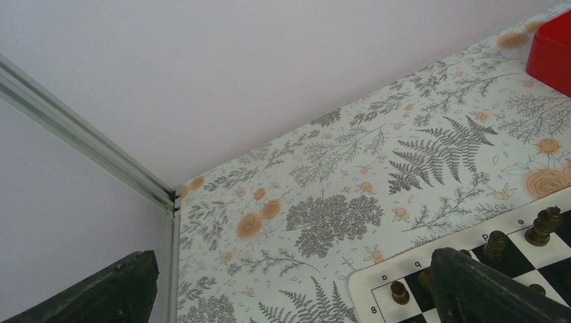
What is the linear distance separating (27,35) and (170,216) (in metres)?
0.346

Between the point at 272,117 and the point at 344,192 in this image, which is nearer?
the point at 344,192

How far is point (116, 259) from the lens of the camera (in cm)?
41.3

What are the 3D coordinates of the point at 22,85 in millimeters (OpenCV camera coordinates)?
(-336, -95, 367)

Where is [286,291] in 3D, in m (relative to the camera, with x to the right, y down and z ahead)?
(0.000, 0.157, 0.348)

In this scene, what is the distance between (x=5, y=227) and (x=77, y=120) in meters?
0.181

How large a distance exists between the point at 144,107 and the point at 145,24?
0.410ft

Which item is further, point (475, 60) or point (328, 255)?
point (475, 60)

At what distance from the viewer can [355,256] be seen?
13.43 inches

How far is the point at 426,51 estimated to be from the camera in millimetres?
486

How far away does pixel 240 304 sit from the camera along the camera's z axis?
360 millimetres

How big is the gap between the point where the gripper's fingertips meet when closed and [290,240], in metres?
0.301

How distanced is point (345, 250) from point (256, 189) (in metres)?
0.177

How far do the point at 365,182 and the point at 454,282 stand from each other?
1.059 feet

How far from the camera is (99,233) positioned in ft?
1.333

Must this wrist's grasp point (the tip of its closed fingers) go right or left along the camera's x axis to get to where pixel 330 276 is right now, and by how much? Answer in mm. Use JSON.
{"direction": "right", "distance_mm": 49}

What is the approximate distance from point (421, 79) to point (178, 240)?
473 millimetres

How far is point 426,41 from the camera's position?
473 millimetres

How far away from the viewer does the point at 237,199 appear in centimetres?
46.8

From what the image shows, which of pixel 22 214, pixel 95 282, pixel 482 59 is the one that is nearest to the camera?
pixel 95 282

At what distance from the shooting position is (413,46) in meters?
0.474

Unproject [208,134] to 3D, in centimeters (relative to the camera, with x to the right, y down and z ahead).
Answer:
(-13.6, -4.6, 50.5)

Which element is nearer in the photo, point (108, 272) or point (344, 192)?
point (108, 272)

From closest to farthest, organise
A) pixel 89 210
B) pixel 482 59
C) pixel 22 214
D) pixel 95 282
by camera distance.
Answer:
pixel 95 282 → pixel 22 214 → pixel 89 210 → pixel 482 59

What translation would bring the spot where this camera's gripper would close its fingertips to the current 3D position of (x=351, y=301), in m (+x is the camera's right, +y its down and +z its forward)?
(0.068, 0.118, 0.218)

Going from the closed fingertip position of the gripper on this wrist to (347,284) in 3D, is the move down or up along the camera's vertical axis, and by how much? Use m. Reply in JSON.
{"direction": "down", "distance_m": 0.105}

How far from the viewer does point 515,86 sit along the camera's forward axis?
39.6cm
